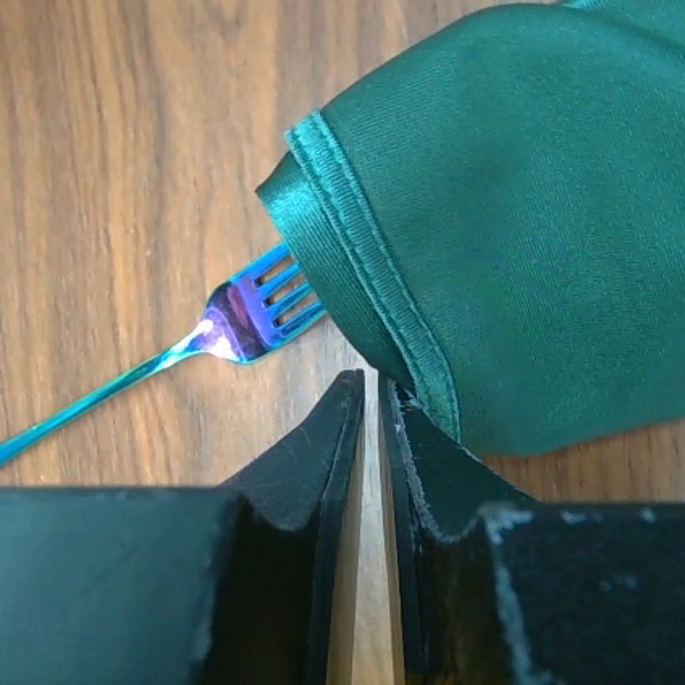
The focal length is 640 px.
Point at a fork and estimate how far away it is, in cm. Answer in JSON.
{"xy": [249, 320], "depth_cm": 17.3}
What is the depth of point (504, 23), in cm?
12.2
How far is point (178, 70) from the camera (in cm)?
18.0
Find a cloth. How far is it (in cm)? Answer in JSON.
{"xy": [585, 217], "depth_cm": 12.3}
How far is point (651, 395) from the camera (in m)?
0.130
